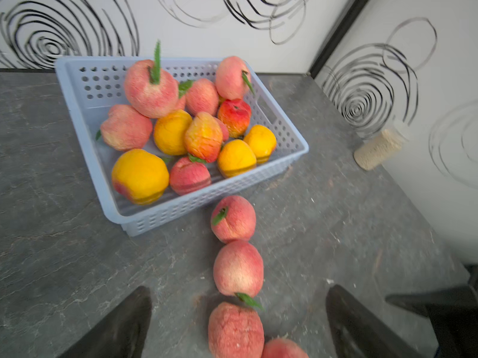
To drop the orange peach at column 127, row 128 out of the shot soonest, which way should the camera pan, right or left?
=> Right
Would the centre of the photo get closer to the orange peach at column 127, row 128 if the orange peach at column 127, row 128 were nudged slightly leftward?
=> No
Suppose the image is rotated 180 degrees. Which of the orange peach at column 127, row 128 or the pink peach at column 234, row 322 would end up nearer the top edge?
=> The pink peach
